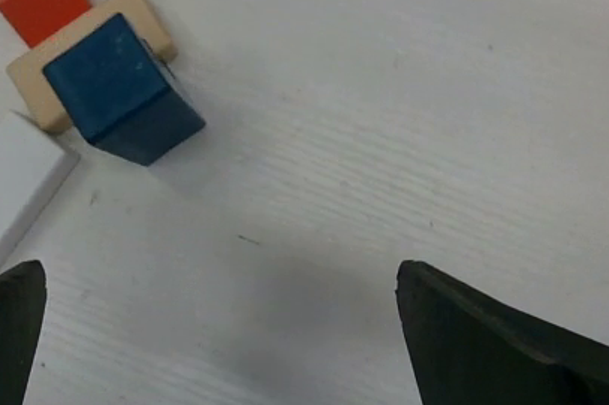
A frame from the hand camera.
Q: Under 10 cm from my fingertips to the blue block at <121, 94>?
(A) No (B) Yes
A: (B) Yes
